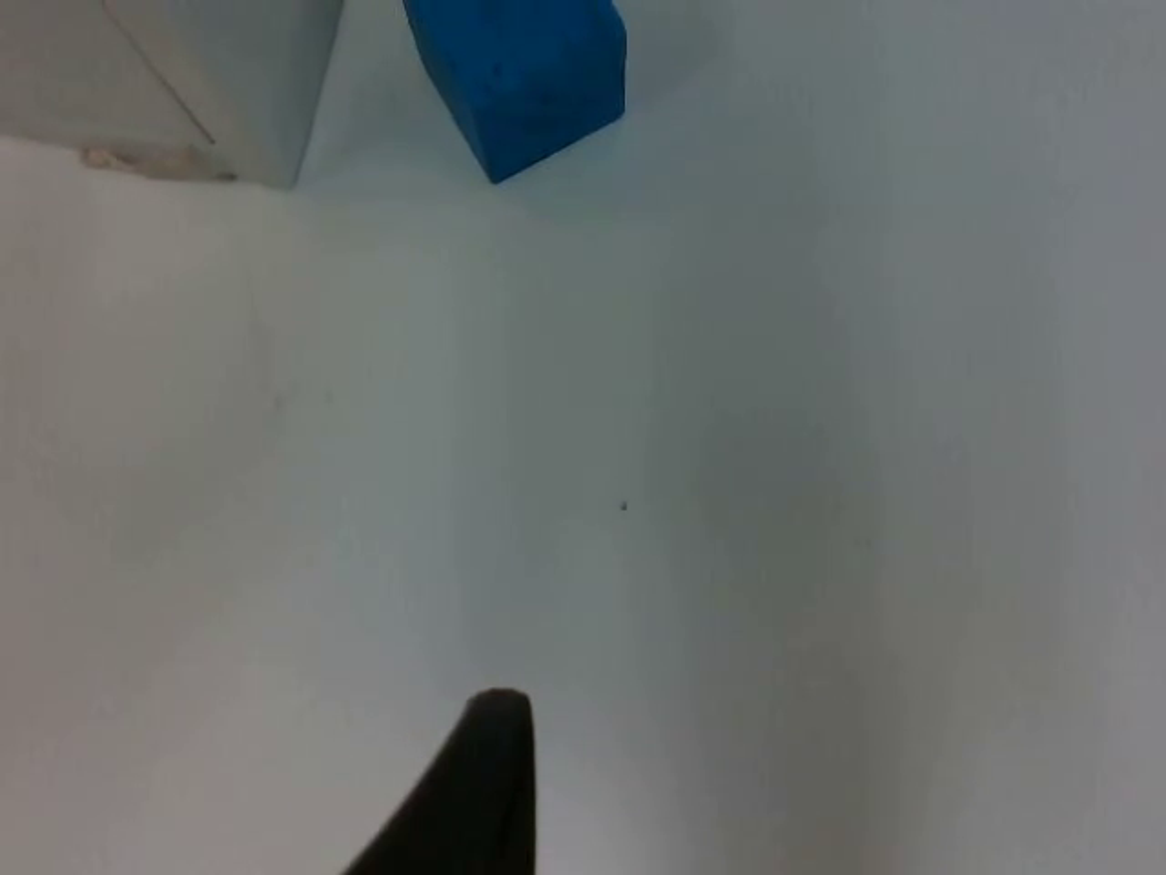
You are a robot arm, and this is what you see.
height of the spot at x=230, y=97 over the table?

2.2 inches

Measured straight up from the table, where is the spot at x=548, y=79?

1.7 inches

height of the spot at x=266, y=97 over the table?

1.5 inches

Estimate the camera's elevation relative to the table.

13.0 inches

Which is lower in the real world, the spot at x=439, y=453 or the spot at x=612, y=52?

The spot at x=439, y=453

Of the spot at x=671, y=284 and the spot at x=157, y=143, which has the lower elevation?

The spot at x=671, y=284

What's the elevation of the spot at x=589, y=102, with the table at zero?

0.9 inches

